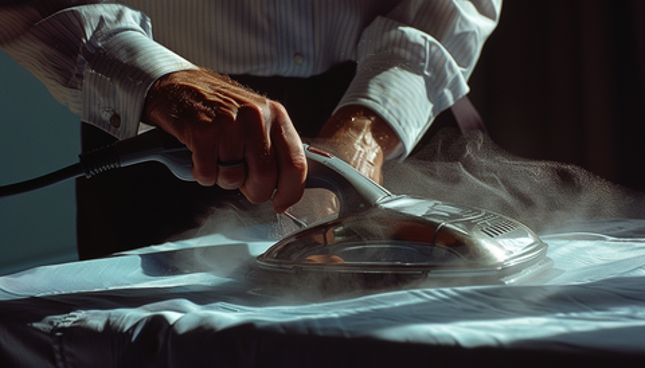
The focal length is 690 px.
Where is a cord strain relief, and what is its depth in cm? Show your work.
Position in the image: (100, 160)
Edges: (82, 165), (117, 155)
Size in the image = √((117 − 82)² + (165 − 155)²) = 36 px
Actual size ≈ 3.1 cm
Depth = focal length × actual size / size in the image = 690 × 3.1 / 36 = 59.4 cm
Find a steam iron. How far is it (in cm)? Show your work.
Position in the image: (399, 239)
Edges: (260, 255), (544, 250)
Size in the image = √((544 − 260)² + (255 − 250)²) = 284 px
Actual size ≈ 21.3 cm
Depth = focal length × actual size / size in the image = 690 × 21.3 / 284 = 51.8 cm
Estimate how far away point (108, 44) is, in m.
0.697
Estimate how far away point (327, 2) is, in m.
0.872
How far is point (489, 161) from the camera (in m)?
0.725
